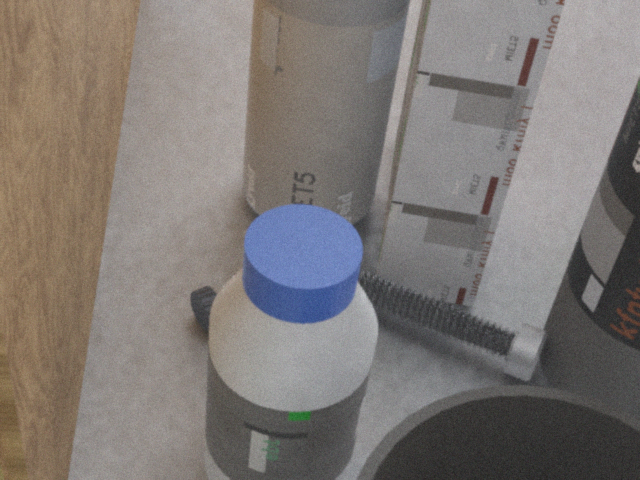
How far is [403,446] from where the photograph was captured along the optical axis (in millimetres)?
235

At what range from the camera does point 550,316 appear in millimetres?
364

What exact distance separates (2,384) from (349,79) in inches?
6.74

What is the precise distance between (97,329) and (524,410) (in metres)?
0.170

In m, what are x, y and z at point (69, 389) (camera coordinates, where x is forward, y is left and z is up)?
(0.315, 0.075, -0.045)

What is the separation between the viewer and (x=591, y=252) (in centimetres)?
32.6

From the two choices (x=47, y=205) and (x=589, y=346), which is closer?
(x=47, y=205)

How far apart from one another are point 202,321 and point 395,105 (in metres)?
0.156

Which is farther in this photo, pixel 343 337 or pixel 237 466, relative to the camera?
pixel 237 466

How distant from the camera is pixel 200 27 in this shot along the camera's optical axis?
497mm

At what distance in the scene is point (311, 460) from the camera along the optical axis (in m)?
0.295

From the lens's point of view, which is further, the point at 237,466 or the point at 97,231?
the point at 97,231

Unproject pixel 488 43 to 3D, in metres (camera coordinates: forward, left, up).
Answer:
(0.308, -0.049, 0.058)

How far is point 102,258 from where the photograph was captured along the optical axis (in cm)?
38.6

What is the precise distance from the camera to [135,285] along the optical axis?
1.241 ft

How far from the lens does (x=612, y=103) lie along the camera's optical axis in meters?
0.486
